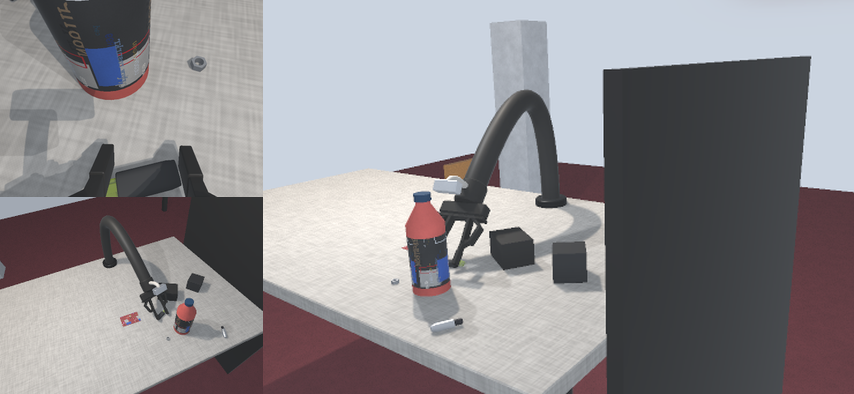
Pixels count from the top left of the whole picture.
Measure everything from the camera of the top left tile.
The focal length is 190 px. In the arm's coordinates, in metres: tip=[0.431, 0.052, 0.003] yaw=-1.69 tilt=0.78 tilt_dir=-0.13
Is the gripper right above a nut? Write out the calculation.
Nut: pixel (200, 61)
Spot straight below the gripper: (146, 159)
Offset right in the image ≈ 0.051 m
Offset up in the image ≈ 0.091 m
Image right, in the arm's axes = (cos(yaw), sin(yaw)) = (cos(-1.69), sin(-1.69)) = (-0.119, -0.993)
Image up, in the arm's axes = (-sin(yaw), cos(yaw)) = (0.993, -0.119)
Move = offset right × image right + offset up × image up = 0.051 × (-0.119, -0.993) + 0.091 × (0.993, -0.119) = (0.084, -0.061) m
Target = tip + move = (0.431, 0.052) + (0.084, -0.061) = (0.515, -0.009) m
Length of the move = √(0.084² + (-0.061)²) = 0.104 m
Lined up (within 0.02 m)? 0.104 ≥ 0.02, so no
